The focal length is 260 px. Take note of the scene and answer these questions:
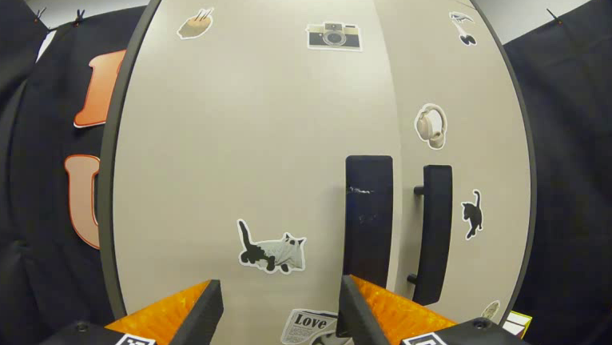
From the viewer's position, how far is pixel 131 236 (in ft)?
0.589

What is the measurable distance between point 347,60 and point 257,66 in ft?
0.281

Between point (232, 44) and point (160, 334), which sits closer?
point (160, 334)

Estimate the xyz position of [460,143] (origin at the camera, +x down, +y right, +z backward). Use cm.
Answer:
(-3.1, 15.6, -22.3)

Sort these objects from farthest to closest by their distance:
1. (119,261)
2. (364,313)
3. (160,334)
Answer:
1. (119,261)
2. (364,313)
3. (160,334)

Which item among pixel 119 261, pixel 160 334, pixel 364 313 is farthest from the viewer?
pixel 119 261

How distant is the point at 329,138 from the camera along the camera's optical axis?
0.208m

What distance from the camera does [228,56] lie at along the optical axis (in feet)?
0.690

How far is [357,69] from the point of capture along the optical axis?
220 millimetres

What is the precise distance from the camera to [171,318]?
0.086 m

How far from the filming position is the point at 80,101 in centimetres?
48.2

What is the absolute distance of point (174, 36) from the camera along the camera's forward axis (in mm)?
207

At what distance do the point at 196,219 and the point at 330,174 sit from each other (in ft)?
0.380

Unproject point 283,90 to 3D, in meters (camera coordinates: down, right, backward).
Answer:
(-0.081, -0.019, -0.210)

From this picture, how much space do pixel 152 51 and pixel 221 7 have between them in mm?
95

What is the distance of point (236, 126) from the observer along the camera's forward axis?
202 mm

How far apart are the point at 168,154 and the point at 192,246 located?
9.0cm

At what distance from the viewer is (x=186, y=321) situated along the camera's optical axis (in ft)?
0.285

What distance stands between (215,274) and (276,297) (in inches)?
2.12

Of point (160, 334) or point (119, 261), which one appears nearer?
point (160, 334)

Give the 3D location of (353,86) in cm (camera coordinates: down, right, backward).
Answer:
(-8.7, 4.4, -21.7)

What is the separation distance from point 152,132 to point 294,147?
127 mm

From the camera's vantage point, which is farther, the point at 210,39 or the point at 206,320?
the point at 210,39
